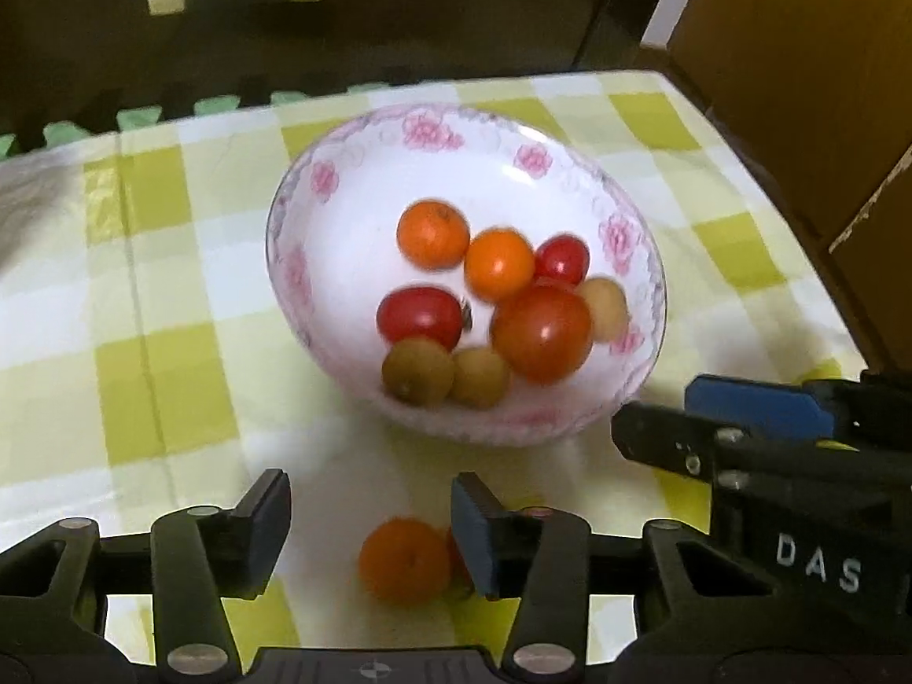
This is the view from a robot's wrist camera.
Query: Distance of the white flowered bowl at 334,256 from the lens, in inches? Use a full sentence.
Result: The estimated depth of the white flowered bowl at 334,256 from the camera is 10.2in.
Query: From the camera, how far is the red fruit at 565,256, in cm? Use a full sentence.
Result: From where the picture was taken, the red fruit at 565,256 is about 25.2cm away.
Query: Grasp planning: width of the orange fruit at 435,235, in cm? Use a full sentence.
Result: The true width of the orange fruit at 435,235 is 3.2cm.
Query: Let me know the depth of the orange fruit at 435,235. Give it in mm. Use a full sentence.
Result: The orange fruit at 435,235 lies at roughly 247mm from the camera.
